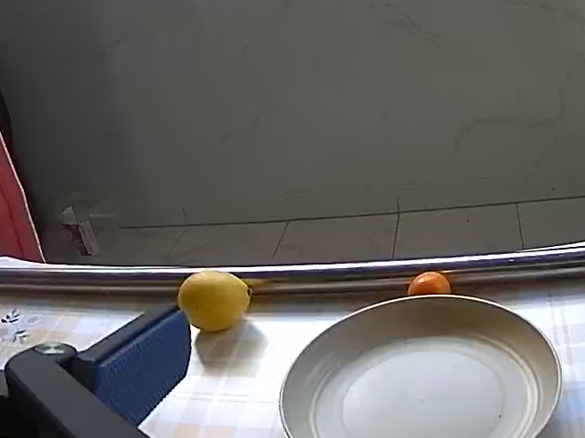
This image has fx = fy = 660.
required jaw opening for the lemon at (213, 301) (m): 0.06
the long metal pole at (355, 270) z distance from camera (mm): 580
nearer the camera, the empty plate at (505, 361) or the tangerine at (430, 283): empty plate
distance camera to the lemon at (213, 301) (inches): 21
